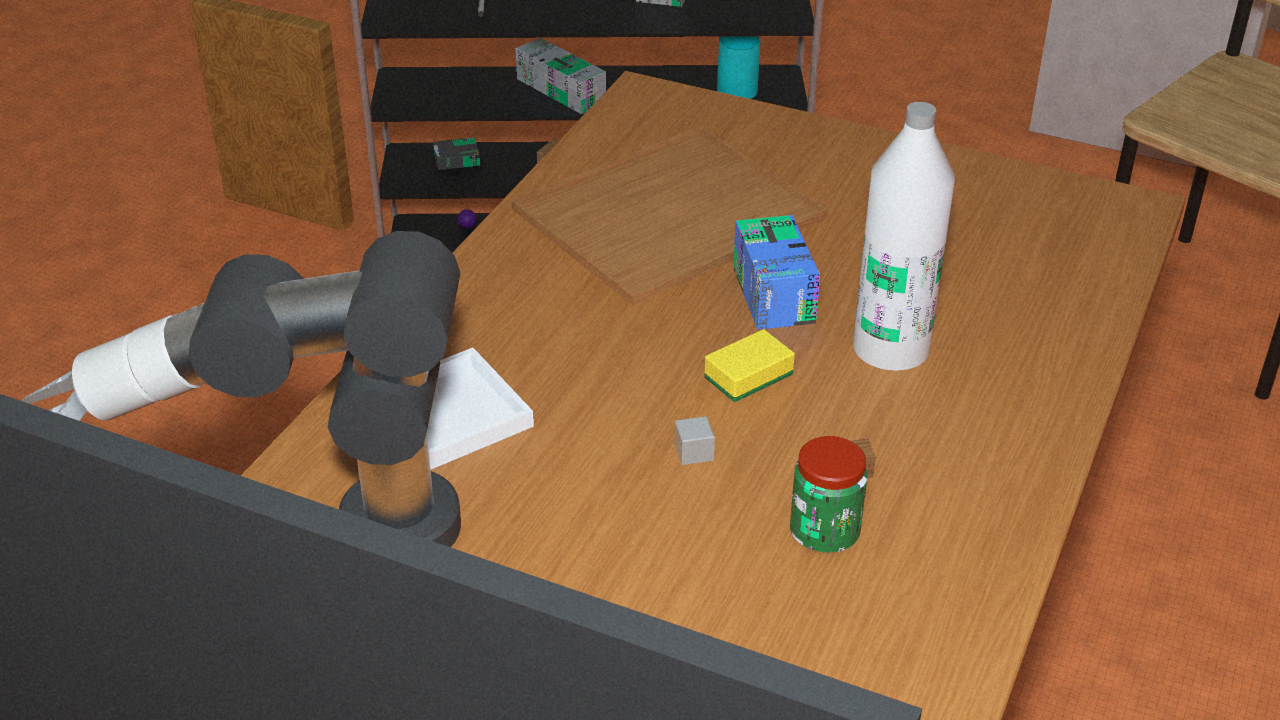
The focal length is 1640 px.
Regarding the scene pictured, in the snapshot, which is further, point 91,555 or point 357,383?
point 357,383

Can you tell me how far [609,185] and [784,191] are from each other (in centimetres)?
22.8

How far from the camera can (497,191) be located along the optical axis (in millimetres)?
3423

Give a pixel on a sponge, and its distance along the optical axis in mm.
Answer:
[749, 365], 1805 mm

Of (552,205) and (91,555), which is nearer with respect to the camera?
(91,555)

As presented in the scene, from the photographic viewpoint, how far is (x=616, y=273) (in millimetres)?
1988

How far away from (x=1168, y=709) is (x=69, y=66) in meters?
3.114

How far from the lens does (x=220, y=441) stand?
3.093 m

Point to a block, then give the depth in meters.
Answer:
(694, 440), 1.704 meters

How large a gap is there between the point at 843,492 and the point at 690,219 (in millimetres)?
609

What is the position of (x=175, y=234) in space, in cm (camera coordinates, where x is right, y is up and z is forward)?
(-102.9, 27.8, 363.1)

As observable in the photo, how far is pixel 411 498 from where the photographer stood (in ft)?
5.185

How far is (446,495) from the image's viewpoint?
163.6 cm

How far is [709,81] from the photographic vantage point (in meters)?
3.415

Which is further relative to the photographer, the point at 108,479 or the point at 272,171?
the point at 272,171

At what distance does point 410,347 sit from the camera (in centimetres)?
143.8

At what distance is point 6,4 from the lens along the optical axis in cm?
449.9

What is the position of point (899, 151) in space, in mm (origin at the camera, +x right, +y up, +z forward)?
(270, 217, 1705)

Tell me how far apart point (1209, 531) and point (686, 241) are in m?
1.371
